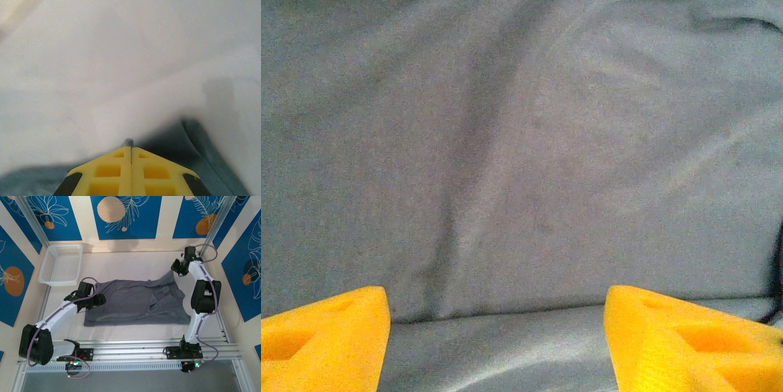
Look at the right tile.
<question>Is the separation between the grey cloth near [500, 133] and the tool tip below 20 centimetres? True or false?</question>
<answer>True.</answer>
